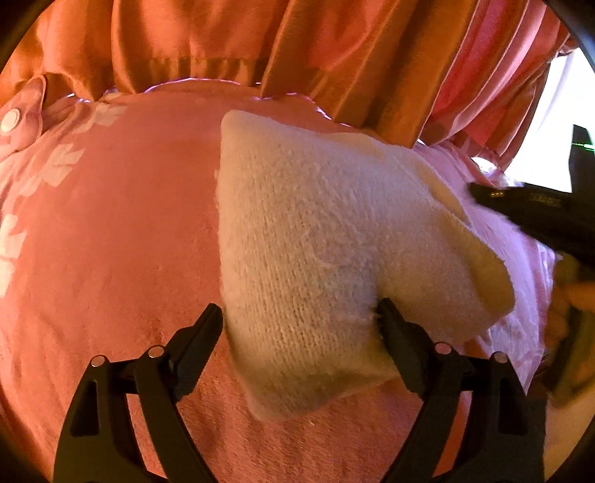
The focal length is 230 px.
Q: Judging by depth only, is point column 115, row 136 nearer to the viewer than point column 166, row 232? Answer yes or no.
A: no
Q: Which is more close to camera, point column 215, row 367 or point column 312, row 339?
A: point column 312, row 339
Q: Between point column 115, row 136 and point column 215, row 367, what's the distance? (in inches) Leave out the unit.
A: 12.4
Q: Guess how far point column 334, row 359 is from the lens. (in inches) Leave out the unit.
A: 3.6
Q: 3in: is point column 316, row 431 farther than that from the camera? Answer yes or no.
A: yes
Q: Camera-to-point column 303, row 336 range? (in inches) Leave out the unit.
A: 3.6
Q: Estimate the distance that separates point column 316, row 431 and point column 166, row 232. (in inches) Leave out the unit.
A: 6.8
